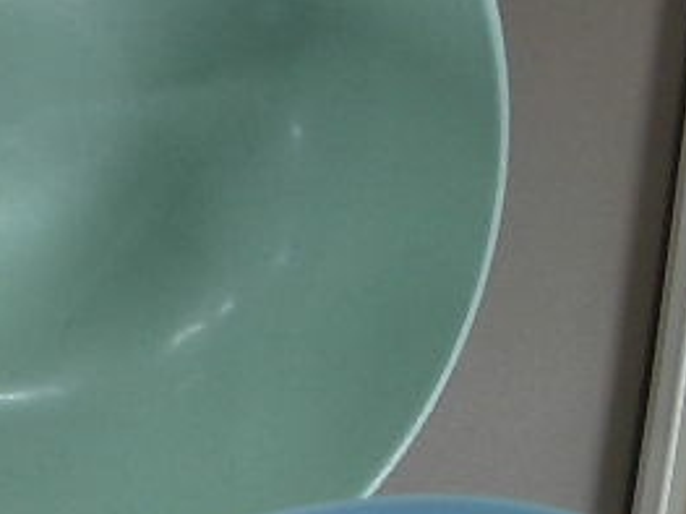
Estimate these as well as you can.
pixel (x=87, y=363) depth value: 22 cm
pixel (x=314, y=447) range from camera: 21 cm
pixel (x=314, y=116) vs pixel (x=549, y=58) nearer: pixel (x=314, y=116)
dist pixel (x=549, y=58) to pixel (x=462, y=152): 10 cm
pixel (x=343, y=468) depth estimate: 21 cm
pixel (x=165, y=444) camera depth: 21 cm
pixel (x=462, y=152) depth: 21 cm
